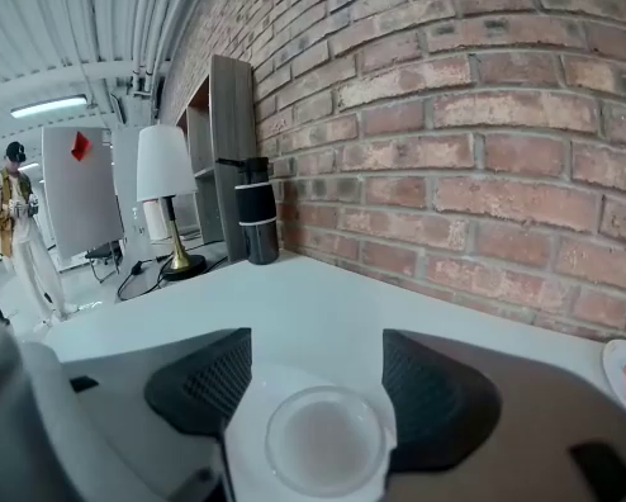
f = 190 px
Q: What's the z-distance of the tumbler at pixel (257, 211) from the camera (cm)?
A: Maybe 40.8 centimeters.
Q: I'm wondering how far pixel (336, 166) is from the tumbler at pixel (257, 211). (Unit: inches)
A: 7.6 inches
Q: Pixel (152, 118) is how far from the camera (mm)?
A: Pixel (152, 118) sits about 2460 millimeters away.
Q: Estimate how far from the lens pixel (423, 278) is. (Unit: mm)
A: 295 millimeters from the camera.
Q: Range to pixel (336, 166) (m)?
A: The depth is 0.355 meters.
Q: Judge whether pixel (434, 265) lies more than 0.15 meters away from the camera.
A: yep
